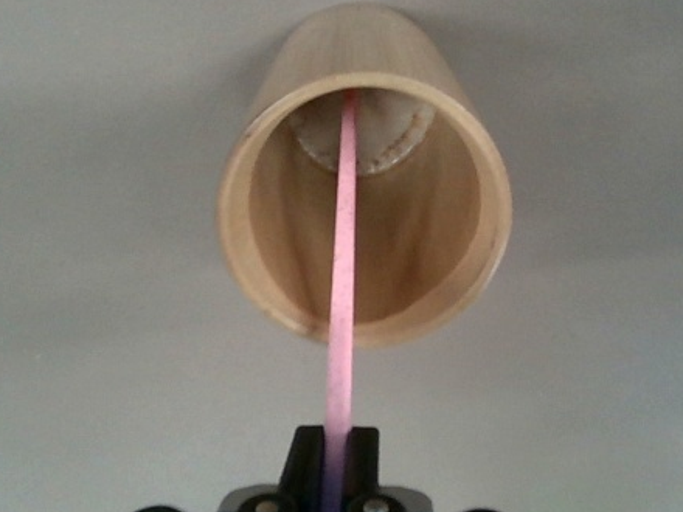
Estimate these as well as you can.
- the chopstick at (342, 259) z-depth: 7.2 inches.
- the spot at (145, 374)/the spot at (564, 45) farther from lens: The spot at (145, 374).
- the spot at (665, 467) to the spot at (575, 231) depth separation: 3.6 inches.
